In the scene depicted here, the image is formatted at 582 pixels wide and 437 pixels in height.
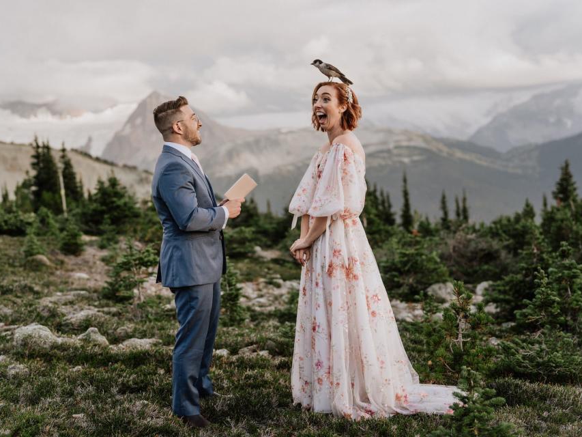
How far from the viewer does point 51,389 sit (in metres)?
4.96

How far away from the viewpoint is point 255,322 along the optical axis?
9710 mm

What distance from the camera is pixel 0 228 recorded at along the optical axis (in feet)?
68.3

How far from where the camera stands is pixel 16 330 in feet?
22.5

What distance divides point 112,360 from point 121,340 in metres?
1.30

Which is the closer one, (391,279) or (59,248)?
(391,279)

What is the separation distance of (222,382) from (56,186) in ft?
188

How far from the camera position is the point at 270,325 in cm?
910

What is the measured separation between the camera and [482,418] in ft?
10.4

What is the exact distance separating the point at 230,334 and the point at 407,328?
10.8ft

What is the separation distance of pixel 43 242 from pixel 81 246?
2.69 meters

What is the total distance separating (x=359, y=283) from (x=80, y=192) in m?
65.7

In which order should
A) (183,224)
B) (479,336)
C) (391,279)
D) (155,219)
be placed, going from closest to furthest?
1. (183,224)
2. (479,336)
3. (391,279)
4. (155,219)

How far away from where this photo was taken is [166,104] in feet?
14.2

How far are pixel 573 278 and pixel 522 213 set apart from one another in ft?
84.9

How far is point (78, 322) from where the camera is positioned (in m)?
7.92

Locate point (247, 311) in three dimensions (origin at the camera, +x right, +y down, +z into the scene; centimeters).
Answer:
(-103, 217, 1089)

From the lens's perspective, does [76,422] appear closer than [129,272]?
Yes

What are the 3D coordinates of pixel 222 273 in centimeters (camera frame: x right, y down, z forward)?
(-69, 55, 461)

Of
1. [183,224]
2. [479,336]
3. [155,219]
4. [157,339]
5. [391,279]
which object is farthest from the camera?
[155,219]

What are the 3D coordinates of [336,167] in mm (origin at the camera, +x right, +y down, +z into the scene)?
(455, -507, 4647)

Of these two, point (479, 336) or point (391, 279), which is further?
point (391, 279)

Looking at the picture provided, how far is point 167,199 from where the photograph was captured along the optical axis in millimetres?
4143
